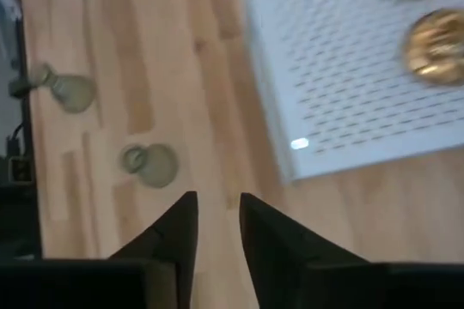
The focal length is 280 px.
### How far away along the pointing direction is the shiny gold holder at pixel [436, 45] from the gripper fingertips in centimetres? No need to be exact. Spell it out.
Fourteen centimetres.

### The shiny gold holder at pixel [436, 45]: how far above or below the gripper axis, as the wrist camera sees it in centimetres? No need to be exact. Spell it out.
Up by six centimetres.

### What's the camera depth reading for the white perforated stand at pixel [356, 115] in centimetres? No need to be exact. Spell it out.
Twenty-four centimetres.

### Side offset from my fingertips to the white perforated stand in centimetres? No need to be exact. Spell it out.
Right by thirteen centimetres.

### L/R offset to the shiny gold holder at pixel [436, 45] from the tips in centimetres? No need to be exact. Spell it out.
Right by eighteen centimetres.

